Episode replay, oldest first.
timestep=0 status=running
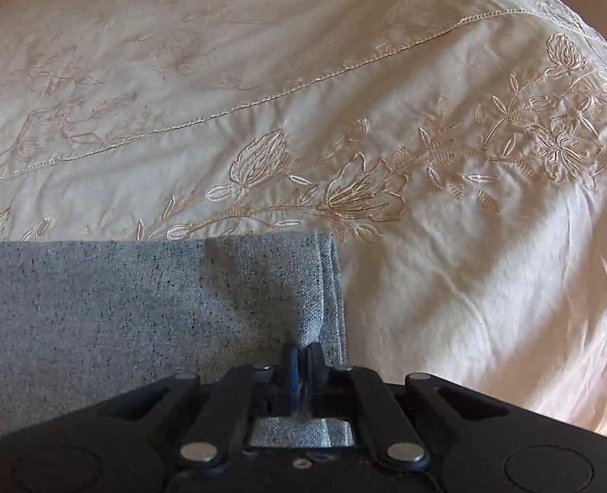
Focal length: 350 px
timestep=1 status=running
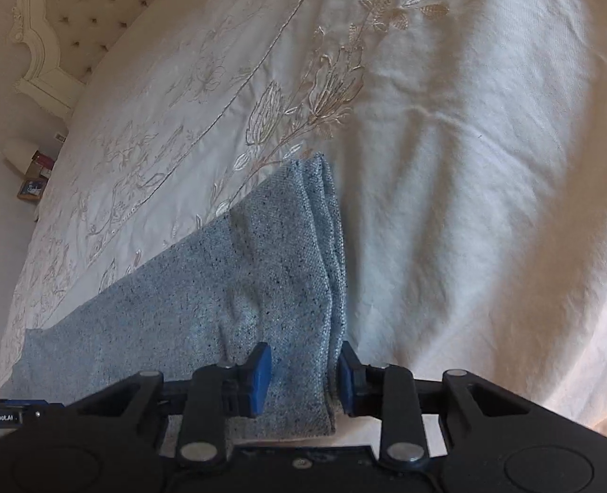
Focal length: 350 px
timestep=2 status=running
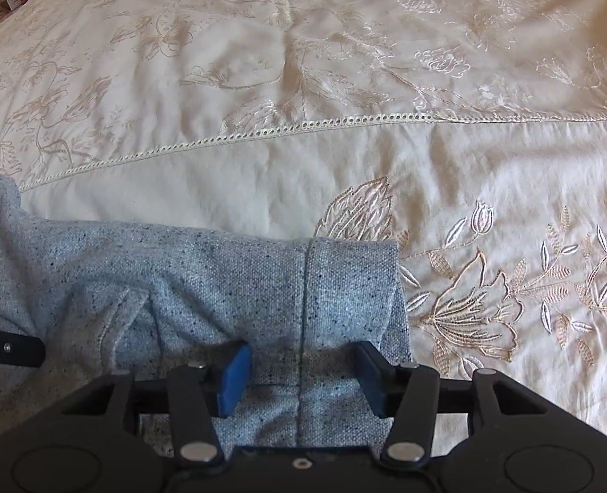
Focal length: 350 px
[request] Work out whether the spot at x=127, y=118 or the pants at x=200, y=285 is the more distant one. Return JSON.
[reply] {"estimate": "spot at x=127, y=118"}
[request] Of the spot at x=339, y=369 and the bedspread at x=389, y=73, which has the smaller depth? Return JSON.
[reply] {"estimate": "spot at x=339, y=369"}
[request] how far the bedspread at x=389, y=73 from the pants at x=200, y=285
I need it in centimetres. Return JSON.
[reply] {"estimate_cm": 21.9}
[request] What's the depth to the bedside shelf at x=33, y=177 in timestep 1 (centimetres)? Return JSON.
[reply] {"estimate_cm": 174.7}
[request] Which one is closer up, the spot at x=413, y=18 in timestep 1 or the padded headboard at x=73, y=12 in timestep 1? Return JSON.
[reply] {"estimate": "spot at x=413, y=18 in timestep 1"}
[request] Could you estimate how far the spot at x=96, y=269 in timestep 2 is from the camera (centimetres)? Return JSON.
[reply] {"estimate_cm": 13.6}
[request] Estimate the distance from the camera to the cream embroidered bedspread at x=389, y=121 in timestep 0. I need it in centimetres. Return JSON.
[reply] {"estimate_cm": 27.9}
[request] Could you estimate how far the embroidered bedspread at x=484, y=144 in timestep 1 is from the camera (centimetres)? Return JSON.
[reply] {"estimate_cm": 14.0}
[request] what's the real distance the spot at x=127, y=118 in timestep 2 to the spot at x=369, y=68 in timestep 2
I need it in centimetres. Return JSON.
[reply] {"estimate_cm": 20.1}
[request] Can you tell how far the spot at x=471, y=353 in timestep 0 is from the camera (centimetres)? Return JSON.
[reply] {"estimate_cm": 20.0}
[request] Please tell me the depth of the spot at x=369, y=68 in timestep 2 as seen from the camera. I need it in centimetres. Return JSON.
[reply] {"estimate_cm": 25.2}
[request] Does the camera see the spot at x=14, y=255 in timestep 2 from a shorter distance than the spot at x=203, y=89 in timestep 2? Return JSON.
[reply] {"estimate": true}
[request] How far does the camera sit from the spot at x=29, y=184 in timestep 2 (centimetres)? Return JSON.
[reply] {"estimate_cm": 23.1}
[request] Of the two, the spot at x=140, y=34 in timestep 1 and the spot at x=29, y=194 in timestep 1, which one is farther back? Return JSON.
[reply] {"estimate": "spot at x=29, y=194 in timestep 1"}
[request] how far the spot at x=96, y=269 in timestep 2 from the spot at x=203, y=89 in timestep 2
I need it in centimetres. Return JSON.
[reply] {"estimate_cm": 17.9}
